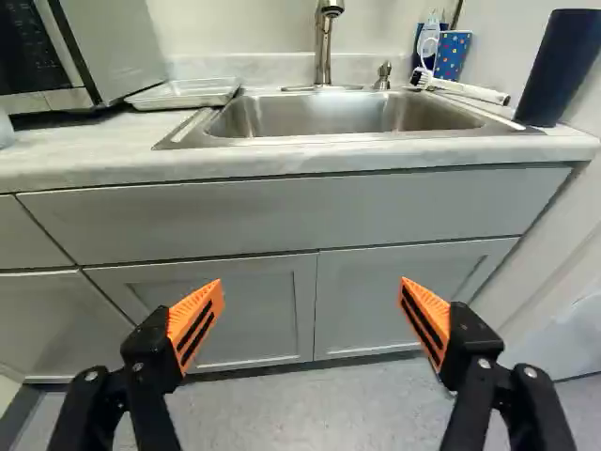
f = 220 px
Quick check: width of the blue patterned cup?
A) 17.3 cm B) 3.8 cm C) 1.8 cm D) 8.1 cm
D)
How far does the camera sit from the counter?
A) 30.9 cm B) 51.3 cm C) 18.6 cm D) 85.1 cm
A)
